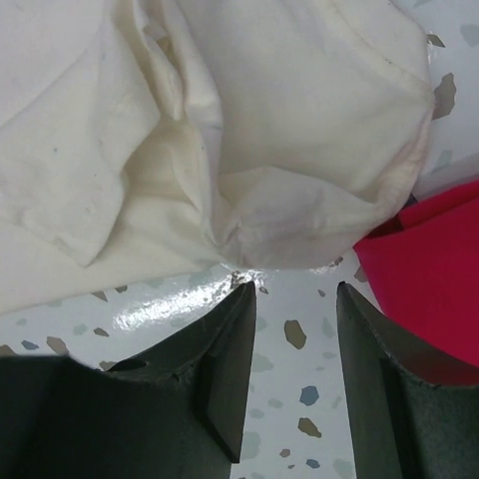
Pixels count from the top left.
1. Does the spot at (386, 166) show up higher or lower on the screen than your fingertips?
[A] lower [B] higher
B
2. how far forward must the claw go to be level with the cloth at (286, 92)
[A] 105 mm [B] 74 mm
A
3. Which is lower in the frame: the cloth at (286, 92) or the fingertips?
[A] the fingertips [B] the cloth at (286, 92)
A
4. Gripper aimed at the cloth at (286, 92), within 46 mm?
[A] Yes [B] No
A
